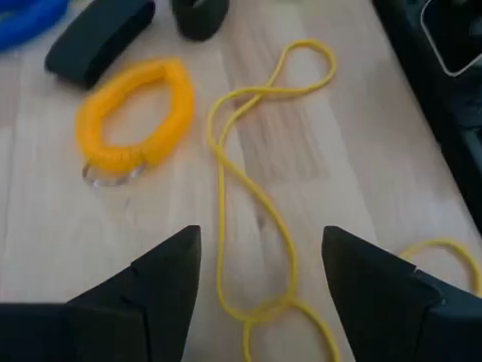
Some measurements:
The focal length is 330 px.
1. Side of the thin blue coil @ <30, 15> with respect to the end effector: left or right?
left
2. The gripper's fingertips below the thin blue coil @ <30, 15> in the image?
yes
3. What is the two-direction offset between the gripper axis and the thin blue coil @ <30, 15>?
left: 104 mm and up: 78 mm
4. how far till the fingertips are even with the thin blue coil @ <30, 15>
72 mm
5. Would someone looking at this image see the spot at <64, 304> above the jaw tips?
no
